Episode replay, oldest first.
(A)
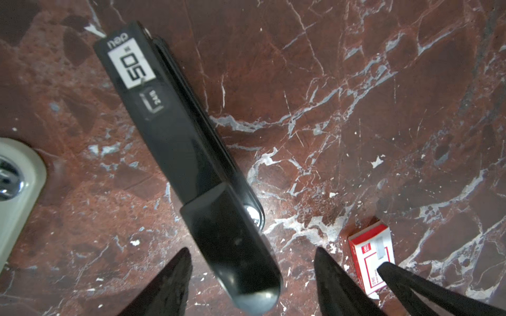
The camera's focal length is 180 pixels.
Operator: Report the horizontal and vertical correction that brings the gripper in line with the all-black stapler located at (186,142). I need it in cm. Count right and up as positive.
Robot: [-3.0, +5.6]
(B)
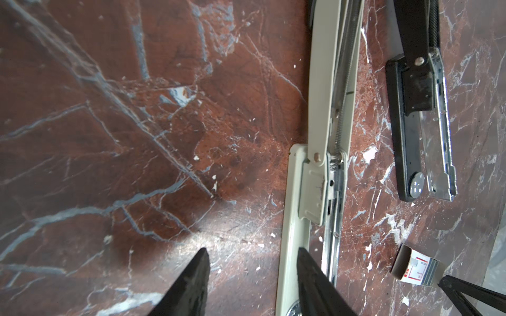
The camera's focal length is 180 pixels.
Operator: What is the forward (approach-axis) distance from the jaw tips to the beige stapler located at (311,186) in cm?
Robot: 3.9
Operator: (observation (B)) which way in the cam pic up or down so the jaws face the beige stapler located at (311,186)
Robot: up
